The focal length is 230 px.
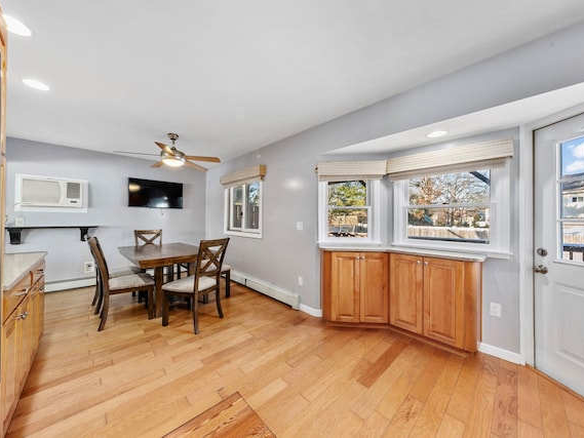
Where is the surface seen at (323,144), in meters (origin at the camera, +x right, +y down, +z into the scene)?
(0.37, -0.89, 2.75)

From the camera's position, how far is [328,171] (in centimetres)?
271

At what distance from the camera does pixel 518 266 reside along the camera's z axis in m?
1.96

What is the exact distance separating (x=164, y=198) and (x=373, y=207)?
3.82m

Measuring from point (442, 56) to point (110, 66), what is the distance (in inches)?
94.2

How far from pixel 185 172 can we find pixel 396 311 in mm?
4468

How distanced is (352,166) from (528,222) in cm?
155

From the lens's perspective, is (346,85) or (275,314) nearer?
(346,85)

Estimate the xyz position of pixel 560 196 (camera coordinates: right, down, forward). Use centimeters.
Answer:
(201, -17, 180)

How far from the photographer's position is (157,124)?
2.73m

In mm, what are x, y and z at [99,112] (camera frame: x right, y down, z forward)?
(-2068, -1144, 2408)

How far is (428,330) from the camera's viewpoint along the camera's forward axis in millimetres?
2208

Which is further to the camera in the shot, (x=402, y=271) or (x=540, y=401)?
(x=402, y=271)

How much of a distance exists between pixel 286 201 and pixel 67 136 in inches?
126

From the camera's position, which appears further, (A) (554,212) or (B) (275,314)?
(B) (275,314)

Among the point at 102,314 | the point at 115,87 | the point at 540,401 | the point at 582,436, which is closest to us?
the point at 582,436

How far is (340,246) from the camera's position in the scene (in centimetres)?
261

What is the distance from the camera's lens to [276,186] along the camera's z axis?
11.2 ft

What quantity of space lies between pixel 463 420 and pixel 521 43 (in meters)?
2.36

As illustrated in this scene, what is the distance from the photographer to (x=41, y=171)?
3.35 metres

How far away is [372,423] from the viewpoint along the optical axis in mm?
1386

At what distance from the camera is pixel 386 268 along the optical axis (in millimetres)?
2502

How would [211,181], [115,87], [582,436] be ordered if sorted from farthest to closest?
[211,181] → [115,87] → [582,436]
